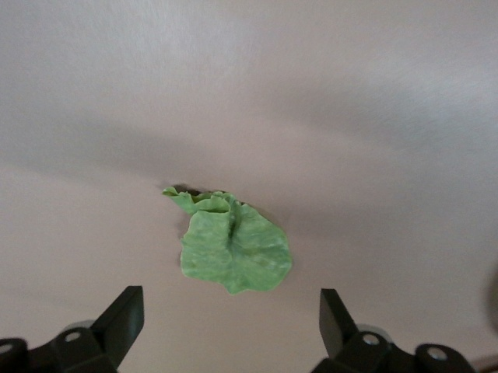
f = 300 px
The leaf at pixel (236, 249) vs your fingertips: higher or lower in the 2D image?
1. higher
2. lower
1
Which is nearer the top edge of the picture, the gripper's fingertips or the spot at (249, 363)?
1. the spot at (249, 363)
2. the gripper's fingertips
2
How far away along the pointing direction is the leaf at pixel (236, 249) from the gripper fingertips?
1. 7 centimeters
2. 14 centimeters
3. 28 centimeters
2
